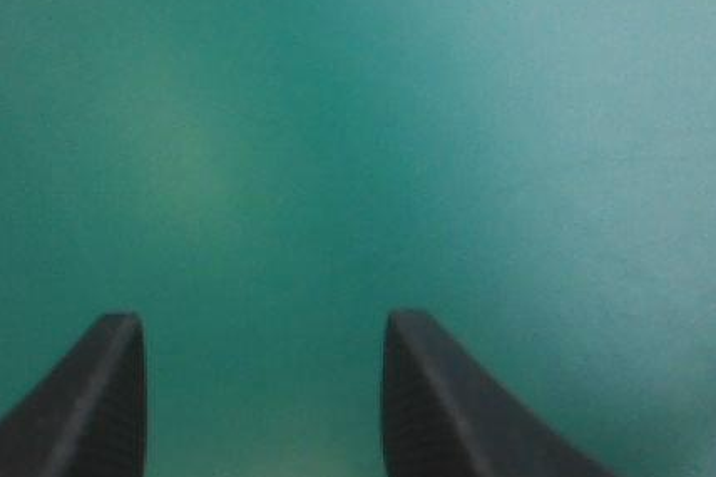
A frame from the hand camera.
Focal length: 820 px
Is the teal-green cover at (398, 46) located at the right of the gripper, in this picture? Yep.
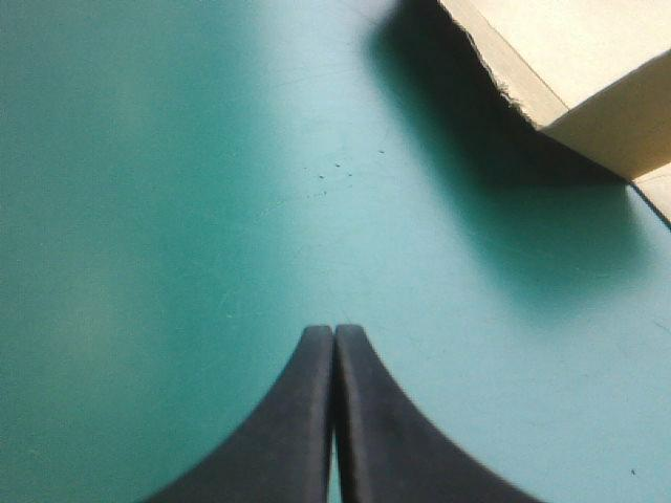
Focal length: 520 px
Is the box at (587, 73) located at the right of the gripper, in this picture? Yep.
